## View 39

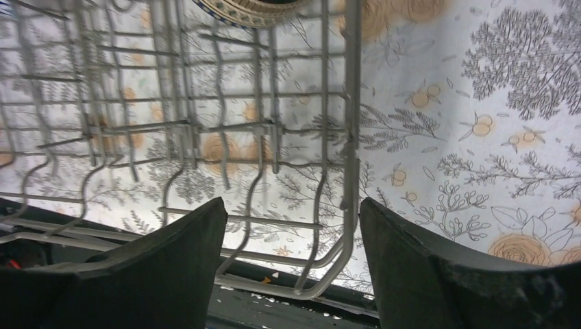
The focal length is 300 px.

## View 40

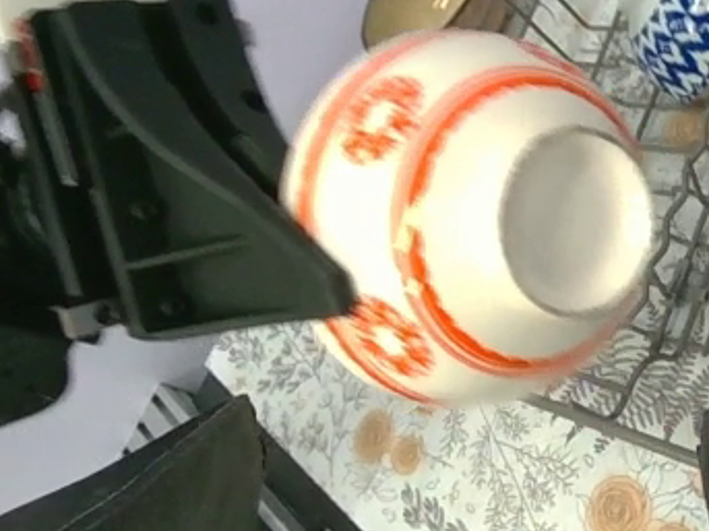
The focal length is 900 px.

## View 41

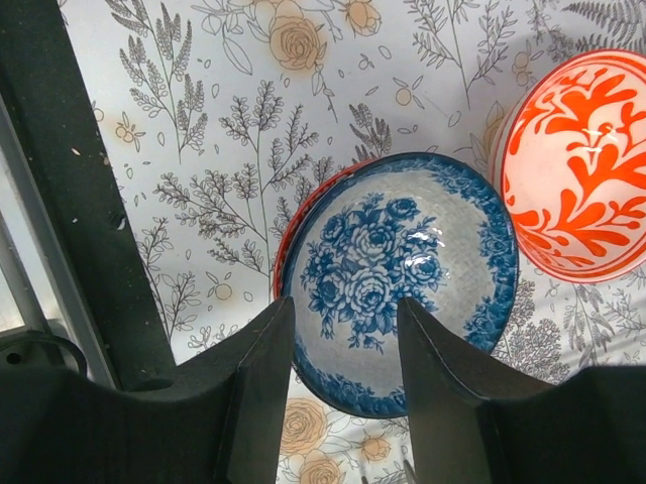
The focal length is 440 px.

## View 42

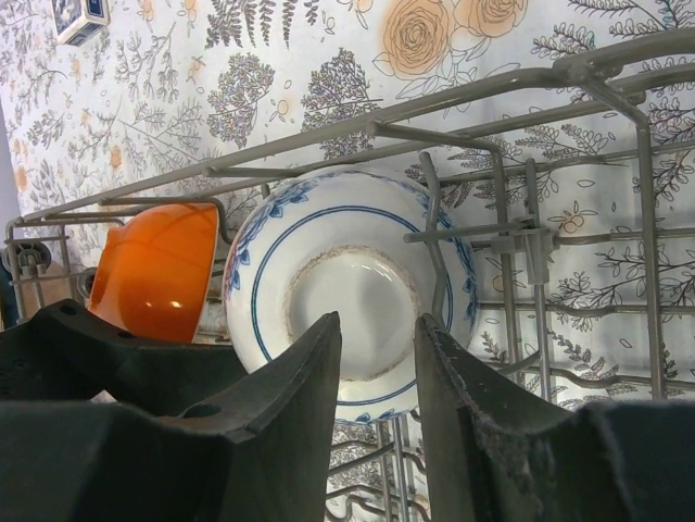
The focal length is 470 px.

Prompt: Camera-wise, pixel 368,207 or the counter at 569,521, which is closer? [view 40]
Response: pixel 368,207

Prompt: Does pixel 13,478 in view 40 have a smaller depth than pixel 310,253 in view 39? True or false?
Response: False.

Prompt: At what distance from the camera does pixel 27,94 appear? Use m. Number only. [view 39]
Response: 0.340

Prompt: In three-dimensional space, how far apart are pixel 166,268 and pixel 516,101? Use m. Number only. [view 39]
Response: 0.234

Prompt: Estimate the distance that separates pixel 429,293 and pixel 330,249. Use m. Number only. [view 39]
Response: 0.206

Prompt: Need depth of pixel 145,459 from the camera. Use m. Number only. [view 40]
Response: 0.115

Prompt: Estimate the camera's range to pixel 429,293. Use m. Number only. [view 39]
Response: 0.075

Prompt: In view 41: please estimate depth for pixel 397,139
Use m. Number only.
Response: 0.246

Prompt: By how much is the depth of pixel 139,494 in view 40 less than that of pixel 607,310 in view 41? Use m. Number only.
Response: 0.189

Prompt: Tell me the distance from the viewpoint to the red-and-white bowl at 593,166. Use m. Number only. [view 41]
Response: 0.248

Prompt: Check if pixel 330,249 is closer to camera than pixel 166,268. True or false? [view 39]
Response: False.

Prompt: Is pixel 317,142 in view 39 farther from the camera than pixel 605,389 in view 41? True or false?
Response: True.

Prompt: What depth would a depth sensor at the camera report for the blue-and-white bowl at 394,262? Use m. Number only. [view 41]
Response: 0.231

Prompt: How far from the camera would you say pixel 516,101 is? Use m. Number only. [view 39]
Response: 0.201

